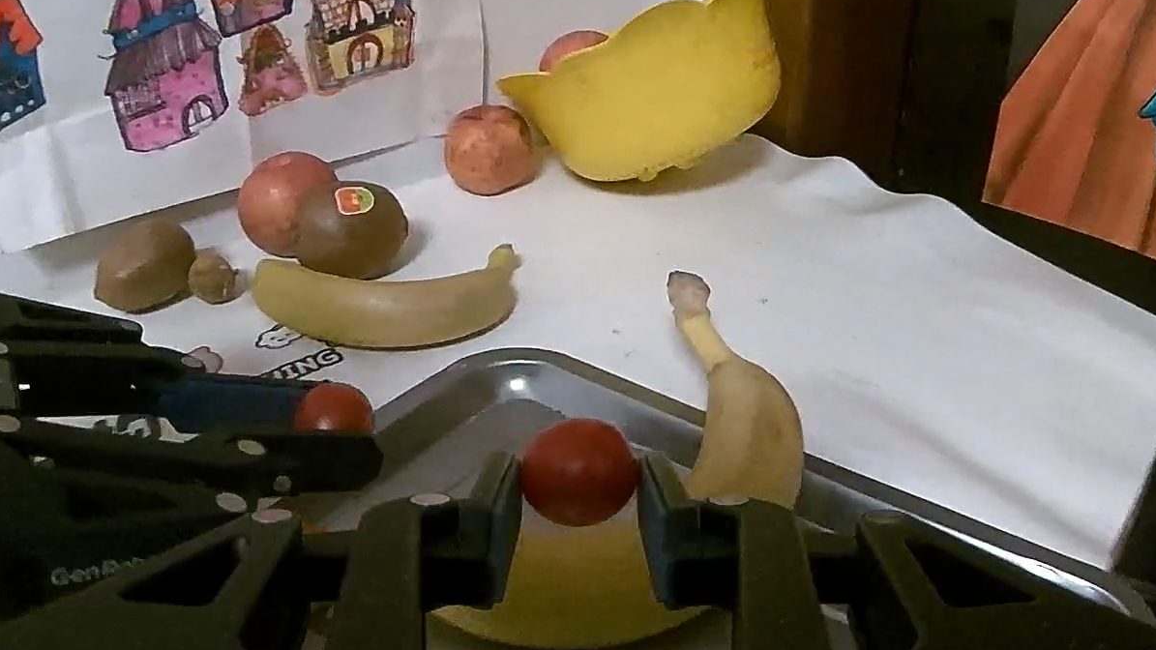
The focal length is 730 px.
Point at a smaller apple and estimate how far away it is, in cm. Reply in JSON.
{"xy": [487, 152], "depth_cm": 47.9}
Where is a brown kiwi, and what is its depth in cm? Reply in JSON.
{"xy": [353, 226], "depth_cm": 37.8}
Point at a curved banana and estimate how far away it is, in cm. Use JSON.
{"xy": [331, 309], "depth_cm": 33.6}
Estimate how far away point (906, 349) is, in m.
0.343
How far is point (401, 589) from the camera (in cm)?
7.4
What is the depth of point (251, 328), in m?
0.360
